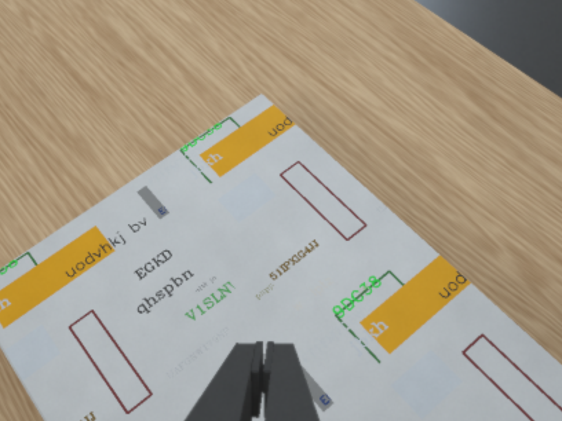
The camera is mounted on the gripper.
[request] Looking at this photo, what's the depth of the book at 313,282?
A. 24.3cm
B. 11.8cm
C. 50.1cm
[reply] A. 24.3cm
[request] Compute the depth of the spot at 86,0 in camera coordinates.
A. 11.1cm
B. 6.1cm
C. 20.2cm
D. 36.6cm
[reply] D. 36.6cm
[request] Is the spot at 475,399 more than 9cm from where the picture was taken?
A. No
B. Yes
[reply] B. Yes
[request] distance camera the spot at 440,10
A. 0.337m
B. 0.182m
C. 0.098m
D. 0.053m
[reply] A. 0.337m
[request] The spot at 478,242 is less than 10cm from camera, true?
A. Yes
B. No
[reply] B. No
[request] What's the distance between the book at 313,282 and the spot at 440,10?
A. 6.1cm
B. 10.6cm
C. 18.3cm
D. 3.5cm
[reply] C. 18.3cm
